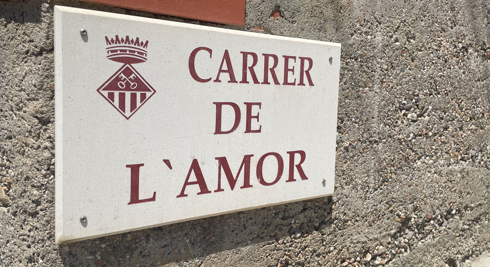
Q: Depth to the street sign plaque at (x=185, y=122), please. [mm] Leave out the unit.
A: 756
